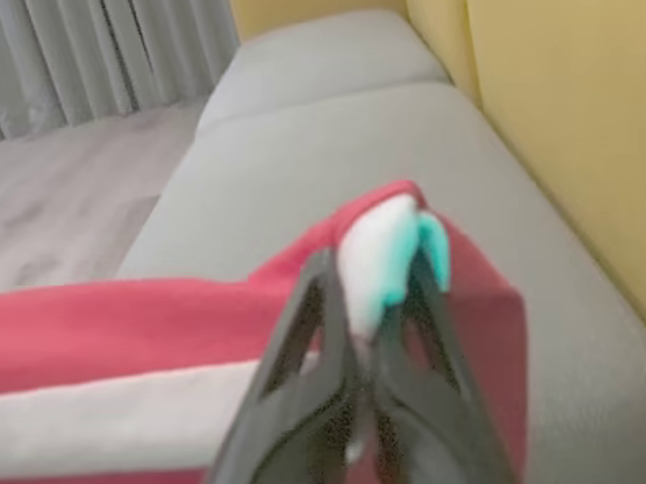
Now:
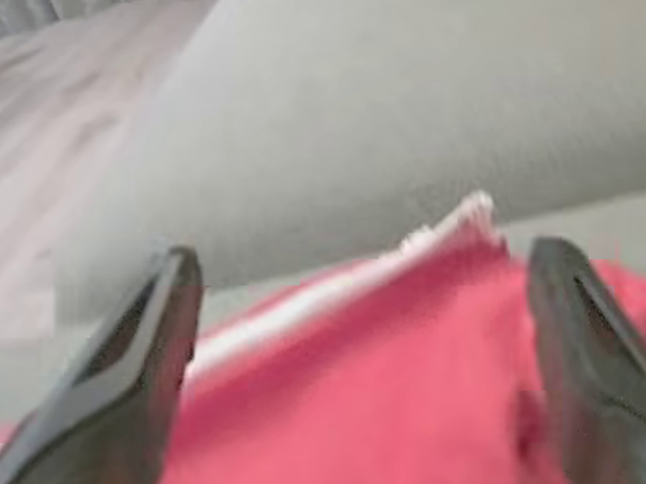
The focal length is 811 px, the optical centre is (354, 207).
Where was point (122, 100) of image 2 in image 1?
[64, 240]
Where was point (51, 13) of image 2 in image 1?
out of view
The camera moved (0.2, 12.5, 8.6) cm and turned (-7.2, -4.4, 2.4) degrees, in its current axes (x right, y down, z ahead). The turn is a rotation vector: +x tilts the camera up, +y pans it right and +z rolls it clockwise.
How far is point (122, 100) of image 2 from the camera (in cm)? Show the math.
Match in image 1: (64, 240)
Lens distortion: small
Without the rotation = (64, 240) rotated by (7.2, 4.4, -2.4) degrees = (132, 149)
Parallax in y = 149 − 100 = 49 px
Pixels from centre = 149 − 207 = -58 px
Depth = (focal length × move down − pixels from centre × move ahead) / parallax = (811 × 12.5 − (-58) × 8.6) / 49 = (10137.5 − (-498.8)) / 49 = 10636.3 / 49 = 217.1 cm
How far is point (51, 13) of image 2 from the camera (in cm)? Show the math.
Match in image 1: out of view, so can't triangulate
Depth ≈ 365.0 cm
